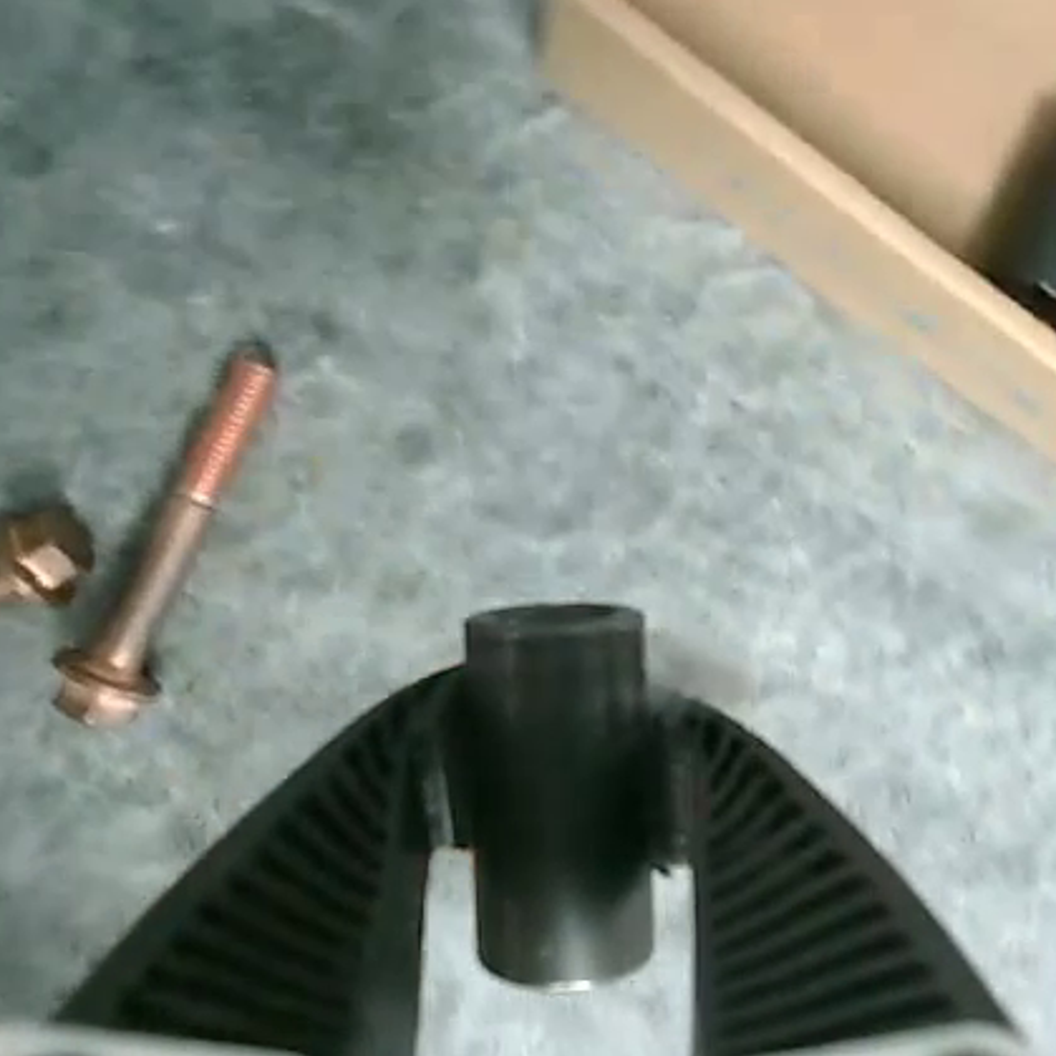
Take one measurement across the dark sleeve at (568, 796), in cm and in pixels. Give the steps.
True span ~ 2.0 cm
Endpoints: (452, 796), (656, 796)
Span in the image = 656 - 452 = 204 px
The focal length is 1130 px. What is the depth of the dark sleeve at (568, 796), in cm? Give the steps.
Depth = focal length * true span / span in the image = 1130 * 2.0 / 204 = 11.1 cm
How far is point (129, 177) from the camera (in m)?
0.218
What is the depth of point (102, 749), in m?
0.224
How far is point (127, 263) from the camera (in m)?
0.219
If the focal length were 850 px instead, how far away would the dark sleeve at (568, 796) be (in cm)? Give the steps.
Depth = focal length * true span / span in the image = 850 * 2.0 / 204 = 8.3 cm
